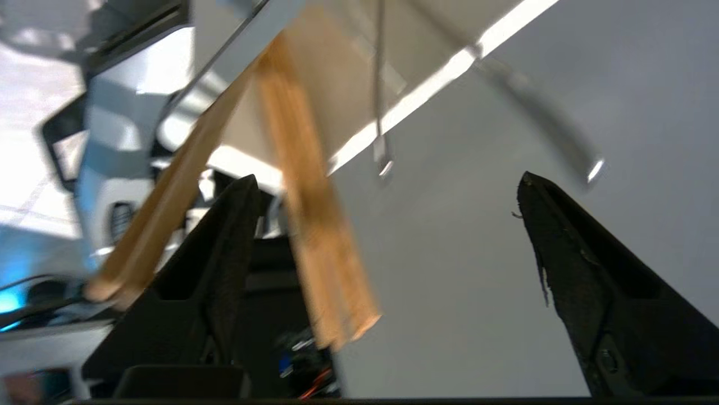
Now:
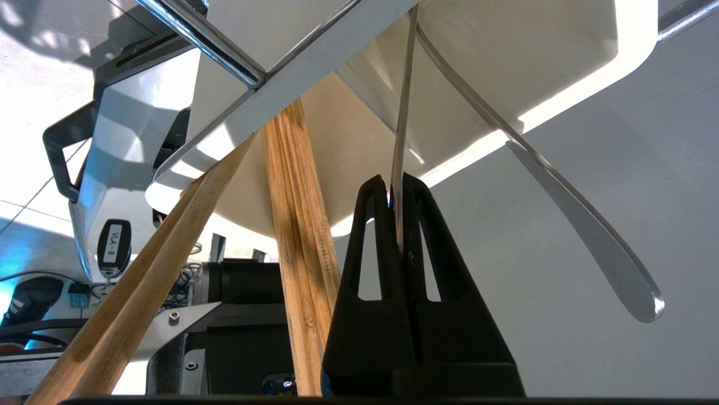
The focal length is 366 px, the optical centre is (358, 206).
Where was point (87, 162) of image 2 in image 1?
[85, 153]
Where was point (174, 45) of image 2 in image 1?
[160, 27]
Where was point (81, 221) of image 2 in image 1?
[85, 212]
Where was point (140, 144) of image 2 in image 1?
[135, 131]
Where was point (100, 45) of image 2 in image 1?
[83, 38]
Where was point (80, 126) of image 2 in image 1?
[73, 119]
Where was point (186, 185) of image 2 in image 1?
[196, 118]
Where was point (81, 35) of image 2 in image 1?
[62, 30]
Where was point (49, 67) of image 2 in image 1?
[34, 66]
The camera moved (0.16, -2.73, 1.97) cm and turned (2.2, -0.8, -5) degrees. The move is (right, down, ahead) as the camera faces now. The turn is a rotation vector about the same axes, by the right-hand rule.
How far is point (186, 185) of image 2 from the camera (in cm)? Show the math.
Same point in image 1: (196, 118)
Lens distortion: small
With the camera's turn undone = (196, 118) rotated by (-2.2, 0.8, 5) degrees = (211, 120)
Disparity in y = 120 − 185 = -65 px
Pixels from centre = 120 − 206 = -86 px
Depth = (focal length × move down − pixels from centre × move ahead) ÷ disparity = (366 × (-2.73) − (-86) × 1.97) ÷ (-65) = (-999.18 − (-169.42)) ÷ (-65) = -829.76 ÷ (-65) = 12.8 cm
